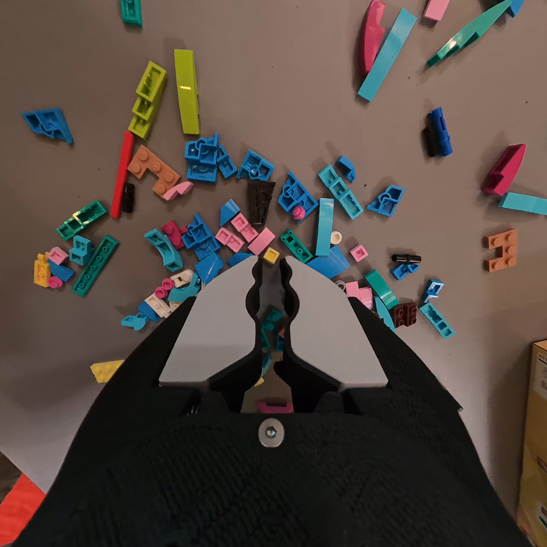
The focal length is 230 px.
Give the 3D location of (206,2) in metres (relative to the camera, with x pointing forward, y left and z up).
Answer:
(0.105, 0.031, 0.125)

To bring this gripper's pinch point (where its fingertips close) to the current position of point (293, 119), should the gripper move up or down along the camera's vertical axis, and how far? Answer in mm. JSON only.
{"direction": "up", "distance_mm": 73}

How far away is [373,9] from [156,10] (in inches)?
3.87

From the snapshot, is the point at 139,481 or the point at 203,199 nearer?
the point at 139,481

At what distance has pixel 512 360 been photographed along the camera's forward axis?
6.89 inches

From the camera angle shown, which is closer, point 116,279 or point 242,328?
point 242,328

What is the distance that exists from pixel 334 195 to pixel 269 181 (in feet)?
0.126

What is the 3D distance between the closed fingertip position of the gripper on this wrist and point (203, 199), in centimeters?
5.4

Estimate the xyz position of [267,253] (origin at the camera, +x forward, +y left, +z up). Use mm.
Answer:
(142, 4, 12)

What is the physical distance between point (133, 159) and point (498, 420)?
13.22 inches

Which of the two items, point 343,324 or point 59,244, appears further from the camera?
point 59,244

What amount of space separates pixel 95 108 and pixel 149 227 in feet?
0.208

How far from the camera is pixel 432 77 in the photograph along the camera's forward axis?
0.115 metres

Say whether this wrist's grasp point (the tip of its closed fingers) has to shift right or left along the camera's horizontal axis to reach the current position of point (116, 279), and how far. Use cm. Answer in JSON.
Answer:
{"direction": "left", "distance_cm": 10.3}

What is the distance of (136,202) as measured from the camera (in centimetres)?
13.5

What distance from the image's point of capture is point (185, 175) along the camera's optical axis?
5.15 inches

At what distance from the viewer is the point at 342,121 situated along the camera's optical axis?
12.2 cm

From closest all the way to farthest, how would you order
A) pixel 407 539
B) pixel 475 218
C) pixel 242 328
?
1. pixel 407 539
2. pixel 242 328
3. pixel 475 218

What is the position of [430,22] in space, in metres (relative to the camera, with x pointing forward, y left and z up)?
(0.108, -0.074, 0.118)

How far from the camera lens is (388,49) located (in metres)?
0.105

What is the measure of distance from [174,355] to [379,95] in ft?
0.499

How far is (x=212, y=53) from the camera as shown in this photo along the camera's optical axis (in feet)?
0.367

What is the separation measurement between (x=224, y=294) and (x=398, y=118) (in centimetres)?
12.8

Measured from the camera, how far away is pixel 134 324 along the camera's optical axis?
15.4 cm

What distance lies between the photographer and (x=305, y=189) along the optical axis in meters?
0.128

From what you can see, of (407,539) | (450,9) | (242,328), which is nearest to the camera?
(407,539)

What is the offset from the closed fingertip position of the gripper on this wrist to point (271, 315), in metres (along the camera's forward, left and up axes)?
(0.013, 0.001, -0.037)
